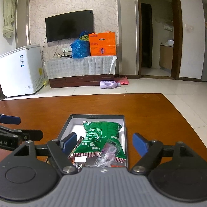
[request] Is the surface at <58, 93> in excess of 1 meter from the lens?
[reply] Yes
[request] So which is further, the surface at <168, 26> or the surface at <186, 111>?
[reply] The surface at <168, 26>
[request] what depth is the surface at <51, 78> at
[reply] 2.19 meters
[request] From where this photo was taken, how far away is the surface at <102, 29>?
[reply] 2.15 meters
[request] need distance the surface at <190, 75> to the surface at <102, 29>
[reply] 2.61 meters
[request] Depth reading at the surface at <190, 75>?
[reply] 2.59 meters
